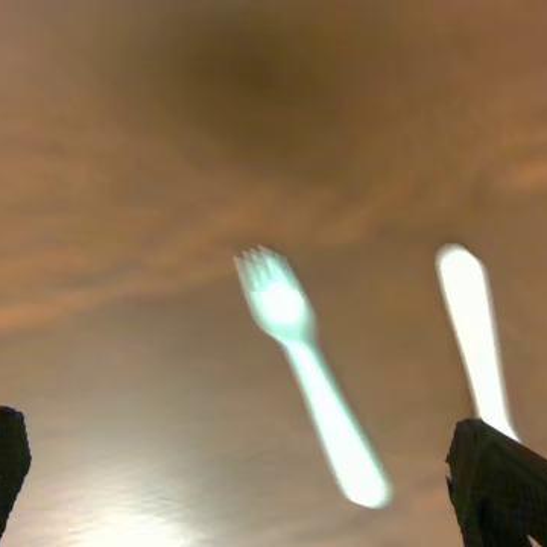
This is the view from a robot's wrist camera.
From one end to the other, the white plastic utensil handle at pixel <357, 470> is roughly 109 mm.
To fit around the white plastic utensil handle at pixel <357, 470>, the fingers should spread 24 mm.
The Euclidean distance from the white plastic utensil handle at pixel <357, 470> to the fork at pixel <280, 306> measures 107 mm.
